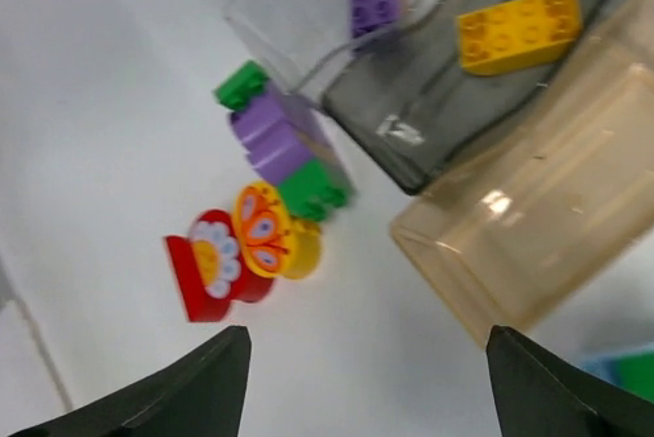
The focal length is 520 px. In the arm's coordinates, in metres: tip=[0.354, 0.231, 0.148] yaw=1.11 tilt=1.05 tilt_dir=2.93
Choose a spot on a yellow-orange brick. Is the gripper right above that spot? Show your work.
Yellow-orange brick: at (528, 32)
Where the gripper would land: (482, 339)
Gap right in the picture ≈ 0.036 m
Gap up in the picture ≈ 0.164 m
Picture right, in the arm's axes = (cos(yaw), sin(yaw)) = (cos(1.11), sin(1.11)) = (0.445, 0.896)
Picture up, in the arm's axes = (-sin(yaw), cos(yaw)) = (-0.896, 0.445)
Move = gap right × picture right + gap up × picture up = 0.036 × (0.445, 0.896) + 0.164 × (-0.896, 0.445) = (-0.131, 0.105) m
Target = tip + move = (0.354, 0.231) + (-0.131, 0.105) = (0.223, 0.336) m
Length of the move = √((-0.131)² + 0.105²) = 0.168 m
Lined up (within 0.02 m)? 0.168 ≥ 0.02, so no
